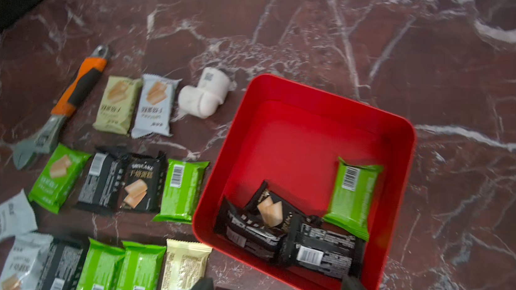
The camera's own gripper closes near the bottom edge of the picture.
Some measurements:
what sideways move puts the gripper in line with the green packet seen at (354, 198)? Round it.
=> Around 9 cm right.
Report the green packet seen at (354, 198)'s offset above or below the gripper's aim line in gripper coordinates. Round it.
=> It's 5 cm down.
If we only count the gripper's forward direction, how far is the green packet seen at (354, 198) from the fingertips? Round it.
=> About 14 cm.
